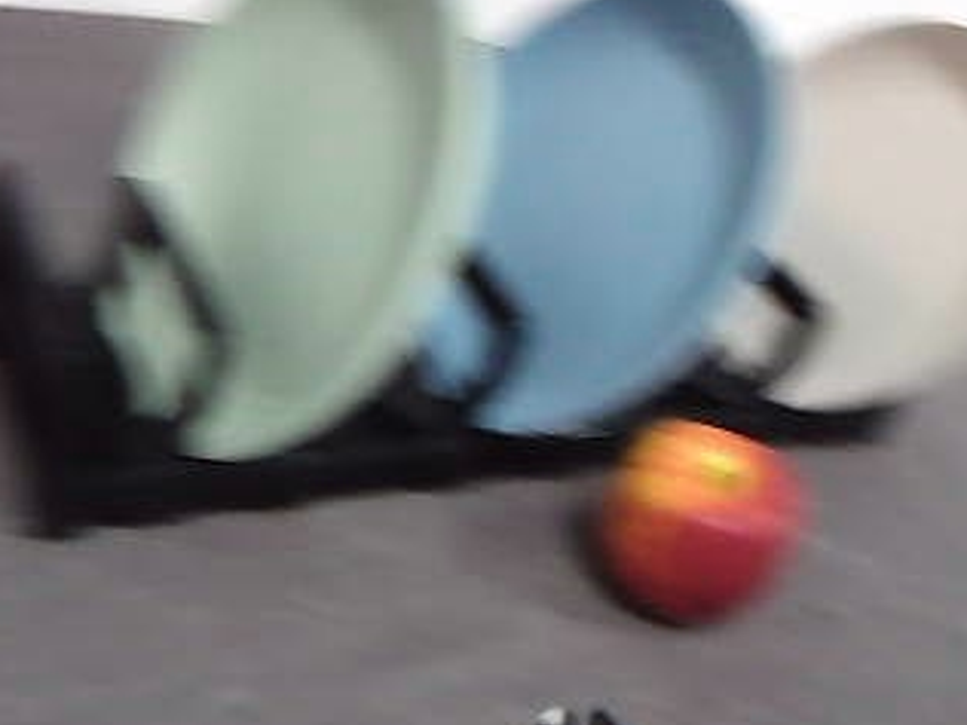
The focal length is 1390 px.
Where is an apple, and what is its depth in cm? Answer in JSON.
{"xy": [699, 521], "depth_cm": 49.8}
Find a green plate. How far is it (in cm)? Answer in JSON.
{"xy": [304, 142], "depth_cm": 53.5}
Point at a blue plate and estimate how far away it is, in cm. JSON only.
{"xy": [625, 218], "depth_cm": 56.2}
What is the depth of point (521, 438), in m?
0.571
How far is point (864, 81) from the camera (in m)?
0.693
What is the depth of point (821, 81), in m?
0.696
